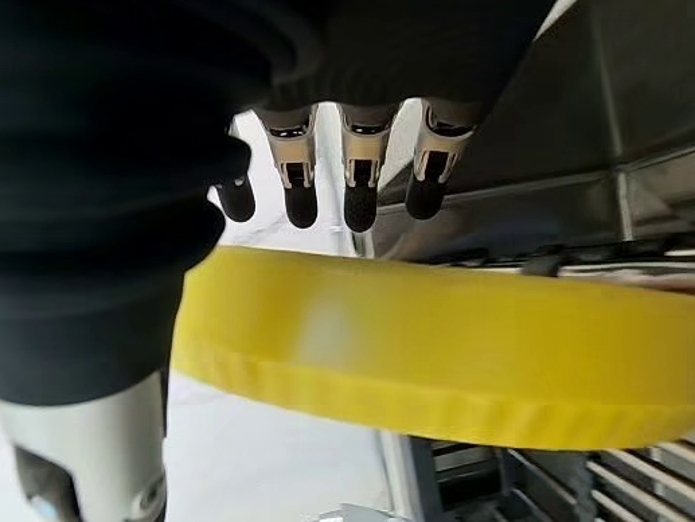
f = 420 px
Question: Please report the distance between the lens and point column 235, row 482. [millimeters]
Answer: 552 millimeters

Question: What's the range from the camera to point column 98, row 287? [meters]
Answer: 0.055 meters

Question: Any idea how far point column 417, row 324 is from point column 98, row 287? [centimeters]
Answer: 7.7 centimeters

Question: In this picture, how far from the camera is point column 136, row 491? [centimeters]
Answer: 7.6 centimeters

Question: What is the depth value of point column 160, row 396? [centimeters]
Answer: 7.8 centimeters

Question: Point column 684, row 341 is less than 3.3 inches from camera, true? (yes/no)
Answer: No

